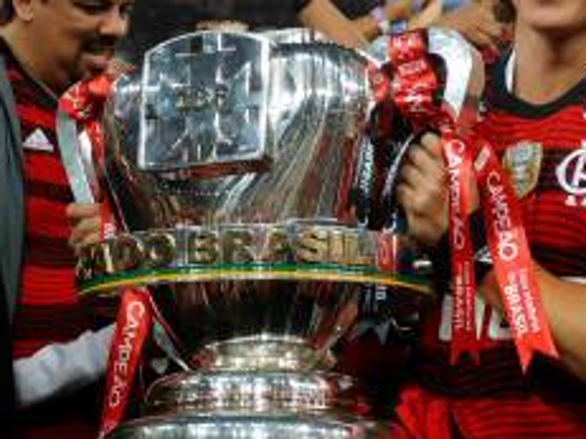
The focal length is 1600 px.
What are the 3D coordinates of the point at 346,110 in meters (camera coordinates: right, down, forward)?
(0.06, -0.12, 1.73)

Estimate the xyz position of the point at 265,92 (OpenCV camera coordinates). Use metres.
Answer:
(-0.03, -0.13, 1.69)

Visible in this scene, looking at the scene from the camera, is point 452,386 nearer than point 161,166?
No

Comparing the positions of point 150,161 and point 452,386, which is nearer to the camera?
point 150,161

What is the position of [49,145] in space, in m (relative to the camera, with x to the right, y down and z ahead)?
(-0.47, -0.14, 3.16)

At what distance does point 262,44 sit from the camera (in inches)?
66.9

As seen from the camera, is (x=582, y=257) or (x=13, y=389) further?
(x=13, y=389)

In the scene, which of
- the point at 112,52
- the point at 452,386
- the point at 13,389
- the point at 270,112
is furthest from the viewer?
the point at 112,52

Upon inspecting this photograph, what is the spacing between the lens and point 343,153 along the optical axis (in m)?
1.74

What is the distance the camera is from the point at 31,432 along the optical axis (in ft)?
9.78

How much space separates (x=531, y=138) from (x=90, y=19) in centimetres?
156

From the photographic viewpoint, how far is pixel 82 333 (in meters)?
2.95

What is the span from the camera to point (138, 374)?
1.91m

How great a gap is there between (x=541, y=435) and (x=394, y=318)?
0.23 meters

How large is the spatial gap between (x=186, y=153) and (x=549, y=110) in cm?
58

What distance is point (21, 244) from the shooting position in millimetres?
2987

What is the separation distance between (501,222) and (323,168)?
22cm

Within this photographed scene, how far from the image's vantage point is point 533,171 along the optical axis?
6.63 ft

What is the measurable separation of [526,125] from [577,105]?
0.23 feet

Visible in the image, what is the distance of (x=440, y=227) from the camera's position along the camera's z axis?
1789mm

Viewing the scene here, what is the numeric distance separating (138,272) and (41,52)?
1732 mm

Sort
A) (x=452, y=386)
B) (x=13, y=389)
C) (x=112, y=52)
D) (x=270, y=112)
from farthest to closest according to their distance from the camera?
(x=112, y=52), (x=13, y=389), (x=452, y=386), (x=270, y=112)

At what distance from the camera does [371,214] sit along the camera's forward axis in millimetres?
1834
